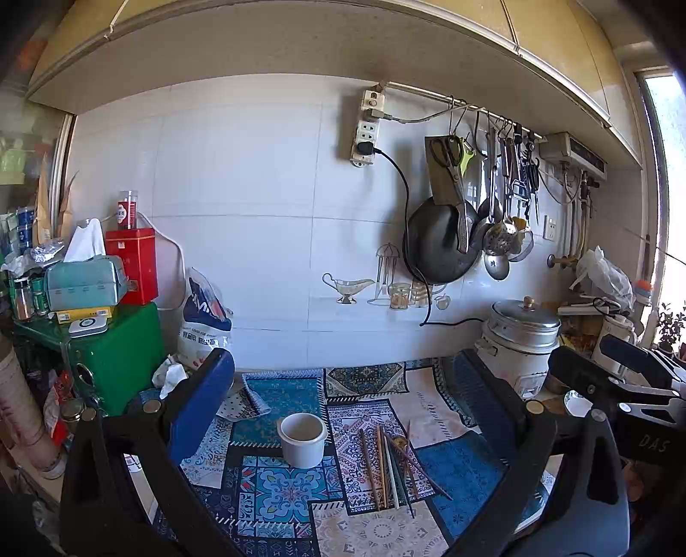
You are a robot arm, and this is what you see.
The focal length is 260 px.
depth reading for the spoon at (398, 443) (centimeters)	49.8
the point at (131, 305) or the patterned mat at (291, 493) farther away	point at (131, 305)
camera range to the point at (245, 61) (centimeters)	43.3
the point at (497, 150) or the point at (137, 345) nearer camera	point at (137, 345)
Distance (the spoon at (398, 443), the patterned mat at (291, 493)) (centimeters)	26.3
